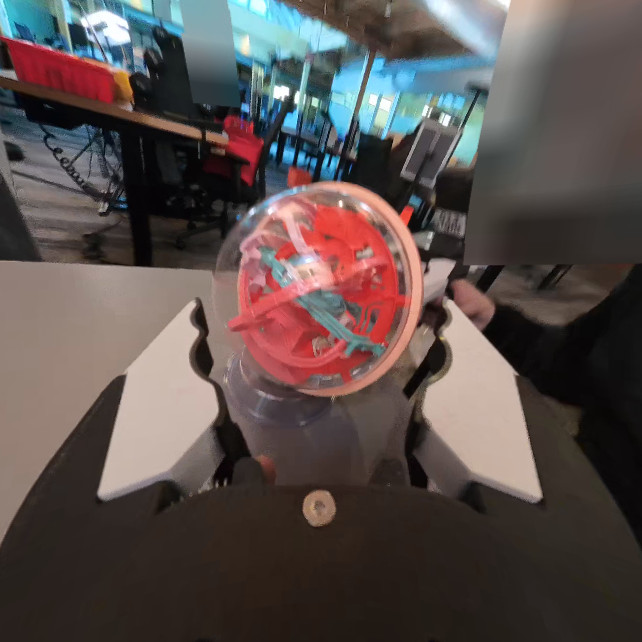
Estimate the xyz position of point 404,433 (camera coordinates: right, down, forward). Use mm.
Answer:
(79, 107, 256)

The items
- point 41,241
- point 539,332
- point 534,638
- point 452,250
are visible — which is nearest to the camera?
point 534,638

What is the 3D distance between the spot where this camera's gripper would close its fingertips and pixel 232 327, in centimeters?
7.5

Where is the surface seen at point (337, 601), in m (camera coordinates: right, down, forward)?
(0.002, 0.041, 0.039)

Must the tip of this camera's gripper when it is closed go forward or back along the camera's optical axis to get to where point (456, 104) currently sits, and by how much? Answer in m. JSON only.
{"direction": "forward", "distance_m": 4.709}

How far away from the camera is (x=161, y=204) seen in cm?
218.0

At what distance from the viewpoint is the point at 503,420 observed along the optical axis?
0.227 feet

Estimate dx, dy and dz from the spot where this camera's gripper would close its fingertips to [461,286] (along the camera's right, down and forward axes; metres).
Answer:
(0.166, -0.025, 0.167)

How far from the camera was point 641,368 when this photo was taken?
0.840 feet

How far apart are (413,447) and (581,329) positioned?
16.50 inches

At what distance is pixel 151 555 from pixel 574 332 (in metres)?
0.485

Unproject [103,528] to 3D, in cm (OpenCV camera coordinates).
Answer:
(-4.0, 3.8, 5.0)

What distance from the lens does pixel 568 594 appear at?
43mm

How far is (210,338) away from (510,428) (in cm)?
27.6

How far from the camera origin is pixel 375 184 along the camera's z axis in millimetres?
2226

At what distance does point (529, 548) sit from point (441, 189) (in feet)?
1.084

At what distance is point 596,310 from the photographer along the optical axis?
13.31 inches

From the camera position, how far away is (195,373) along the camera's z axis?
83 mm

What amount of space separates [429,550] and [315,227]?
0.168 m

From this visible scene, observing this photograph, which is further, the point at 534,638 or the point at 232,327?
the point at 232,327

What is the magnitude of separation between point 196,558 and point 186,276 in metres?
0.376

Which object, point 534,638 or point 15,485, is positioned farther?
point 15,485

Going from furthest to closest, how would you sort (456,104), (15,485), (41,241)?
(456,104)
(41,241)
(15,485)

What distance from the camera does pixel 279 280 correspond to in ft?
0.566

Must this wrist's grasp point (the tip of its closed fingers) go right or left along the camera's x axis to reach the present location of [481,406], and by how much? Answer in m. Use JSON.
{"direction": "right", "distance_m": 0.043}

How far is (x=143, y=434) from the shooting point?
0.216ft

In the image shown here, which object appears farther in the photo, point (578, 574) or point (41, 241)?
point (41, 241)
